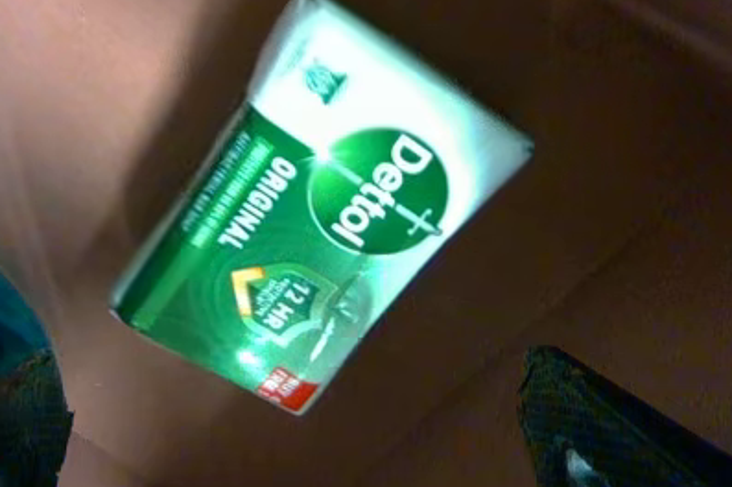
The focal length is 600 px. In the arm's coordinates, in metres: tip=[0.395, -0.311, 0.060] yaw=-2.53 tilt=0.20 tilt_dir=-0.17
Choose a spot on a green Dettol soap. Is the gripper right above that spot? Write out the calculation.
Green Dettol soap: pixel (362, 159)
Going straight down, the gripper lands at: (319, 278)
Offset right in the picture ≈ 0.008 m
Offset up in the picture ≈ 0.027 m
Picture right, in the arm's axes = (cos(yaw), sin(yaw)) = (cos(-2.53), sin(-2.53)) = (-0.819, -0.574)
Picture up, in the arm's axes = (-sin(yaw), cos(yaw)) = (0.574, -0.819)
Move = offset right * picture right + offset up * picture up = 0.008 * (-0.819, -0.574) + 0.027 * (0.574, -0.819) = (0.009, -0.027) m
Target = tip + move = (0.395, -0.311) + (0.009, -0.027) = (0.404, -0.338) m
Length of the move = sqrt(0.009^2 + (-0.027)^2) = 0.028 m
Lined up (within 0.02 m)? 0.028 >= 0.02, so no
